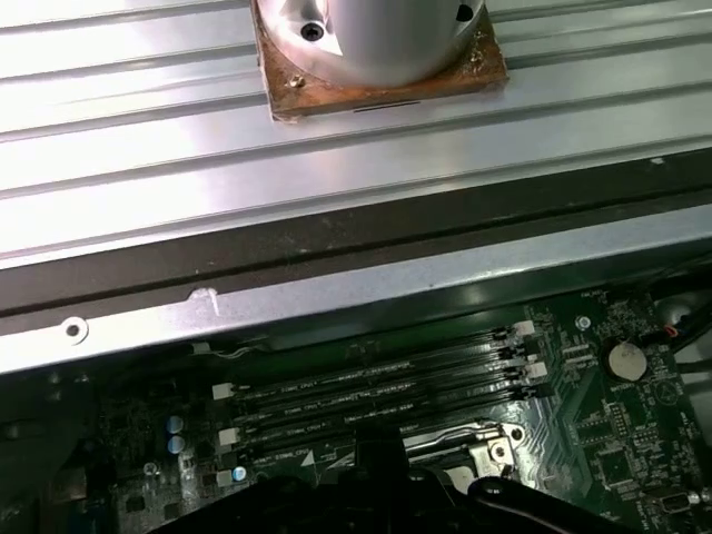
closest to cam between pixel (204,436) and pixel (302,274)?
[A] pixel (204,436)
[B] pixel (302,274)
[B] pixel (302,274)
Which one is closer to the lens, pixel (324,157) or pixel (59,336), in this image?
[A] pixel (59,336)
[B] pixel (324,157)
[A] pixel (59,336)
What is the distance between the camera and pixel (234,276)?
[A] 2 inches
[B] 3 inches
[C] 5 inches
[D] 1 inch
[B] 3 inches
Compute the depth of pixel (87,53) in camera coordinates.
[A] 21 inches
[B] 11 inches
[B] 11 inches
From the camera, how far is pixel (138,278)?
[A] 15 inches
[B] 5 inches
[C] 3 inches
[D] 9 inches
[C] 3 inches
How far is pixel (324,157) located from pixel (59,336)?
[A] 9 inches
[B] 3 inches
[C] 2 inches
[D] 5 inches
[A] 9 inches
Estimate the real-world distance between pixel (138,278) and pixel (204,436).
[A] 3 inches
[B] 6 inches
[B] 6 inches
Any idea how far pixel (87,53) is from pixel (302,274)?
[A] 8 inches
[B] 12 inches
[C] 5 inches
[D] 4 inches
[B] 12 inches
